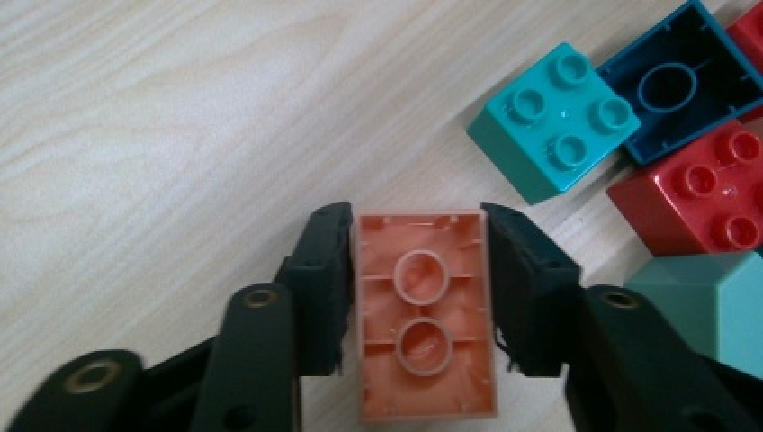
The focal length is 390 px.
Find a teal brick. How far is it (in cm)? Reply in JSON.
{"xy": [551, 116], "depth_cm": 10.5}
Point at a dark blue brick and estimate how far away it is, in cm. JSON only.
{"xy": [684, 81], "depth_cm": 10.7}
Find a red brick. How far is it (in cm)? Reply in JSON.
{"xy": [706, 189], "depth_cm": 10.1}
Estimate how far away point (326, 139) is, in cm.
12.0
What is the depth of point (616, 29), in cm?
13.1
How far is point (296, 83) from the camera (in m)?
0.12
